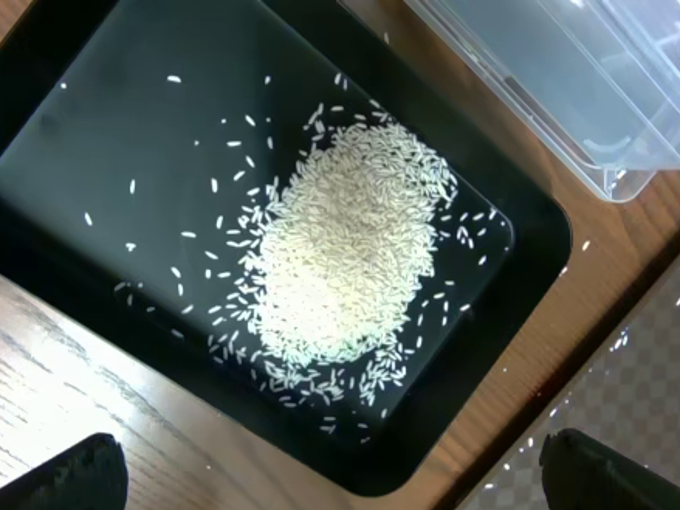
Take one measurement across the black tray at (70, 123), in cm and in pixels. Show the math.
True size ≈ 27.4 cm
Opposite edges: (7, 37), (502, 348)
Size in the image = √((502 - 7)² + (348 - 37)²) = 585 px
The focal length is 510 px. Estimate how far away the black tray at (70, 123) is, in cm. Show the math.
Depth = focal length × true size / size in the image = 510 × 27.4 / 585 = 23.9 cm
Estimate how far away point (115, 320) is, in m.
0.256
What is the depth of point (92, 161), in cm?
25.1
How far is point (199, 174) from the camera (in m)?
0.262
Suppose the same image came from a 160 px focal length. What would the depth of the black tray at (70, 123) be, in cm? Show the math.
Depth = focal length × true size / size in the image = 160 × 27.4 / 585 = 7.5 cm
